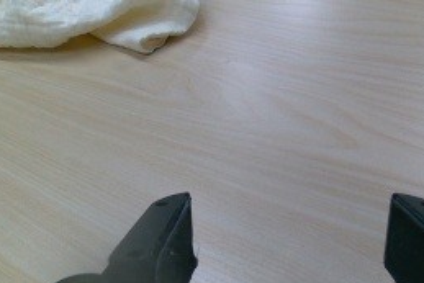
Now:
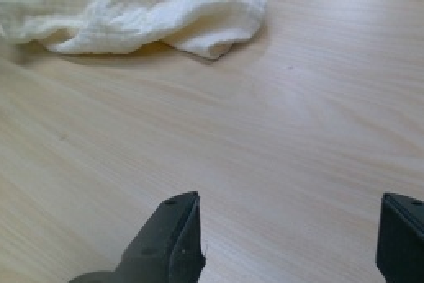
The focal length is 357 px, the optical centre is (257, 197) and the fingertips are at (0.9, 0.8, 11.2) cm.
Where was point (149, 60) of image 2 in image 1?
[76, 54]
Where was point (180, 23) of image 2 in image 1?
[110, 15]
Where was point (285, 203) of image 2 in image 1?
[220, 201]
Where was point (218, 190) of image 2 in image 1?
[149, 190]
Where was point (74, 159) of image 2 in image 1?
out of view
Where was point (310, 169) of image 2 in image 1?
[245, 164]
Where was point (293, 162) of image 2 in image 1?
[229, 158]
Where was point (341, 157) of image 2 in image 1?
[276, 152]
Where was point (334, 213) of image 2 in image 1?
[270, 209]
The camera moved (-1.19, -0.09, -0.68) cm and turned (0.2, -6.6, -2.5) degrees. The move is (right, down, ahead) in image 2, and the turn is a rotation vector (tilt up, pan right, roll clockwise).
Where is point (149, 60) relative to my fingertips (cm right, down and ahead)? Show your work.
In image 1: (76, 54)
Lens distortion: small
Corrected for the turn = (76, 54) rotated by (-0.2, 6.6, 2.5) degrees = (131, 56)
Parallax in x = 131 - 149 = -18 px
Pixels from centre = 131 - 257 = -126 px
Depth = (focal length * move right - pixels from centre * move ahead) / parallax = (357 * (-1.19) - (-126) * (-0.68)) / (-18) = (-424.83 - 85.68) / (-18) = -510.51 / (-18) = 28.4 cm
Right of the camera = (x - centre x) * depth / focal length = (149 - 257) * 28.4 / 357 = -8.6 cm
Down from the camera = (y - centre y) * depth / focal length = (60 - 197) * 28.4 / 357 = -10.9 cm
From the fingertips = (right, down, depth) - fingertips = (-8.6, -10.9, 28.4) - (0.9, 0.8, 11.2) = (-9.5, -11.7, 17.2) cm
Between the fingers? no
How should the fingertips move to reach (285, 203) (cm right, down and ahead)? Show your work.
In image 1: (220, 201)
Lens distortion: small
Corrected for the turn = (220, 201) rotated by (-0.2, 6.6, 2.5) degrees = (261, 202)
Parallax in x = 261 - 285 = -24 px
Pixels from centre = 261 - 257 = 4 px
Depth = (focal length * move right - pixels from centre * move ahead) / parallax = (357 * (-1.19) - 4 * (-0.68)) / (-24) = (-424.83 - (-2.72)) / (-24) = -422.11 / (-24) = 17.6 cm
Right of the camera = (x - centre x) * depth / focal length = (285 - 257) * 17.6 / 357 = 1.4 cm
Down from the camera = (y - centre y) * depth / focal length = (203 - 197) * 17.6 / 357 = 0.3 cm
From the fingertips = (right, down, depth) - fingertips = (1.4, 0.3, 17.6) - (0.9, 0.8, 11.2) = (0.5, -0.5, 6.4) cm
Between the fingers? no
